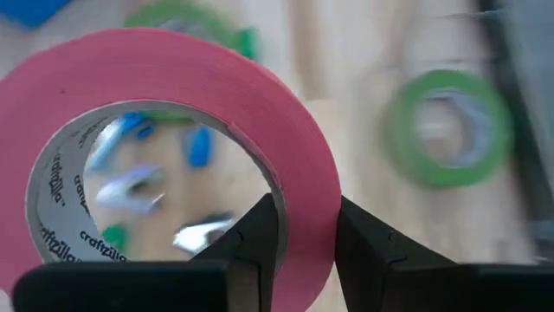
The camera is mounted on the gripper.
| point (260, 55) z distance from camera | 12 in |
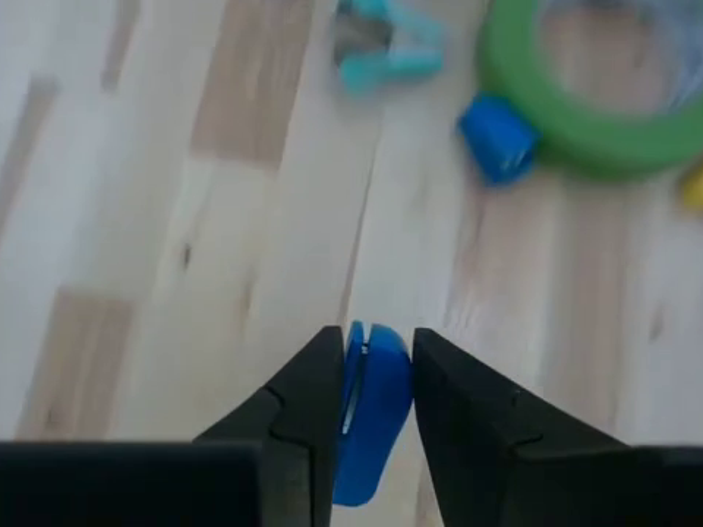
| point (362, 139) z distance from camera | 9 in |
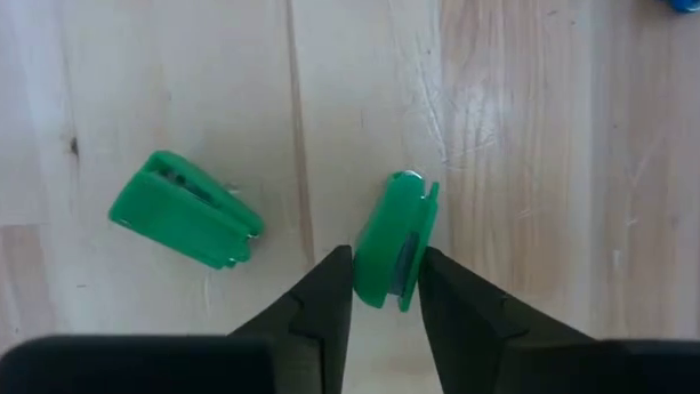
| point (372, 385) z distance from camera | 5 in |
